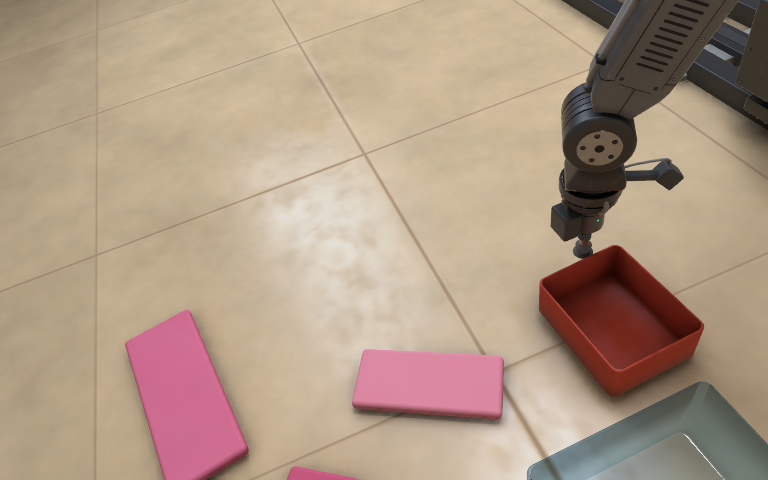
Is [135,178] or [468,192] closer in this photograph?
[468,192]

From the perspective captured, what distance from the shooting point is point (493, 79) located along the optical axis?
1.134 m

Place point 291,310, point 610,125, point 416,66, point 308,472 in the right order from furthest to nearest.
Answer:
point 416,66 → point 291,310 → point 308,472 → point 610,125

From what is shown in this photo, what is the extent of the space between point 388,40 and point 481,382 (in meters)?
0.905

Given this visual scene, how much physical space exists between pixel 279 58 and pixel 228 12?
364 mm

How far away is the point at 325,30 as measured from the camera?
4.625 feet

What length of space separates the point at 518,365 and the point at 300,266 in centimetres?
36.3

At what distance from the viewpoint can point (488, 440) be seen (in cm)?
64.5

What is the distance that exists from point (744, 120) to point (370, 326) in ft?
2.281

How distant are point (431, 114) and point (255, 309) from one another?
50.9cm

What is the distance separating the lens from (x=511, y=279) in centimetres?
79.2

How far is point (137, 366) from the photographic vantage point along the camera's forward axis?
78.4 cm

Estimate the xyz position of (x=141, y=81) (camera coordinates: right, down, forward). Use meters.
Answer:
(-0.595, -0.389, 1.399)

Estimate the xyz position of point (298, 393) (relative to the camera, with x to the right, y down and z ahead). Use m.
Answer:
(-0.109, 0.196, 0.729)

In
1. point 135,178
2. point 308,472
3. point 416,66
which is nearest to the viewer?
point 308,472

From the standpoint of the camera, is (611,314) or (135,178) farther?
(135,178)

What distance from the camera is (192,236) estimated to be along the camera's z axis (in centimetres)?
97.3

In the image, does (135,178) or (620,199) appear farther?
(135,178)

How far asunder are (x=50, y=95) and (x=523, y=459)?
4.649 ft

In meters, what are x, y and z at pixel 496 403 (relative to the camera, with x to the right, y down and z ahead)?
(0.129, 0.188, 0.656)

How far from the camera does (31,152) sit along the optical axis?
49.61 inches

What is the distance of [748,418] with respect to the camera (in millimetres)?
611

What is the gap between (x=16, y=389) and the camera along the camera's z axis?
0.815 metres
